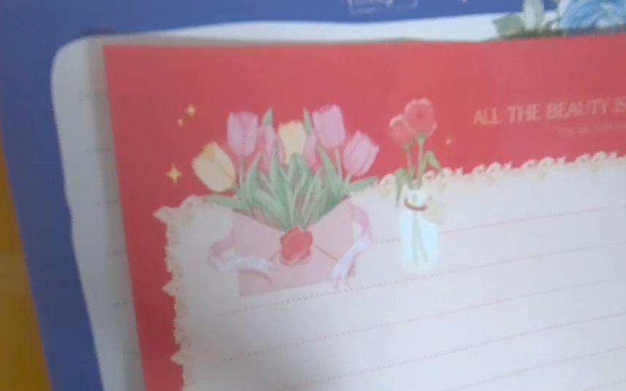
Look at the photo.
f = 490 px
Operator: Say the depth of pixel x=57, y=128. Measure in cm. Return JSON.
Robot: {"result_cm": 8.2}
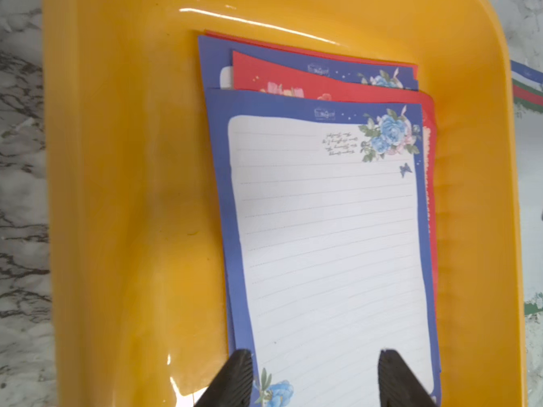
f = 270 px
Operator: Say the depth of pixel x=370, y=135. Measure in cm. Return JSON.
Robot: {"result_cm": 19.7}
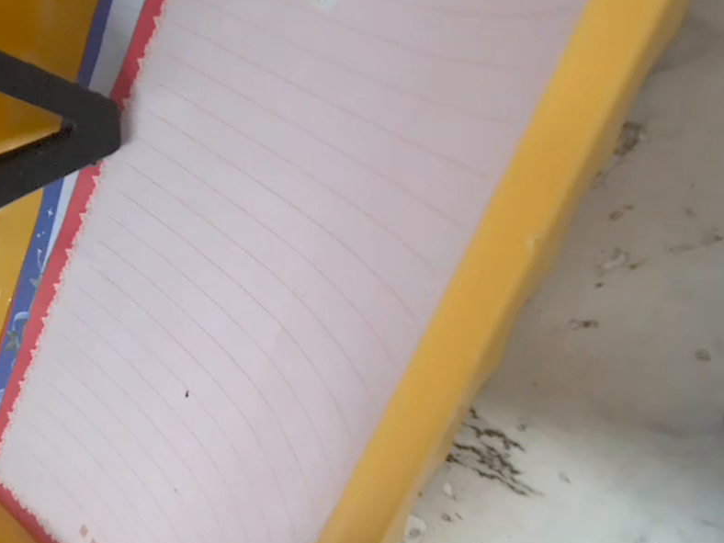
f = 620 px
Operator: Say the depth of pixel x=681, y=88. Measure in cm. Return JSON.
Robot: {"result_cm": 14.0}
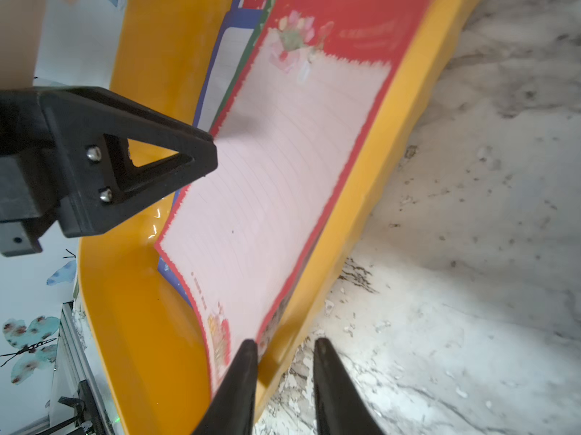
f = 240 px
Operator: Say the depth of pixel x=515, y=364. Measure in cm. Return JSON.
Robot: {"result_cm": 11.0}
